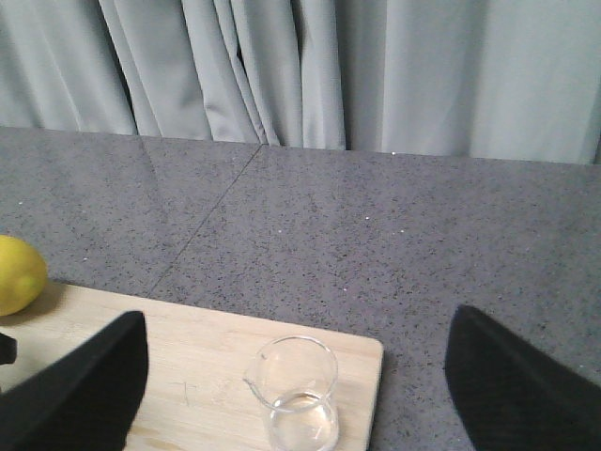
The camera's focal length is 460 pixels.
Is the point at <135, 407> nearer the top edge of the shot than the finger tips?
no
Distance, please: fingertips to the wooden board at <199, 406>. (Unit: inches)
8.8
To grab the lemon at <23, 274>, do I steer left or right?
left
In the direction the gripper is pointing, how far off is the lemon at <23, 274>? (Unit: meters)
0.230
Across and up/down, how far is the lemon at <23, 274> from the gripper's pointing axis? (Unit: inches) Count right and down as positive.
-8.6, 4.0
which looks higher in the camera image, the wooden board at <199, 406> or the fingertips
the fingertips
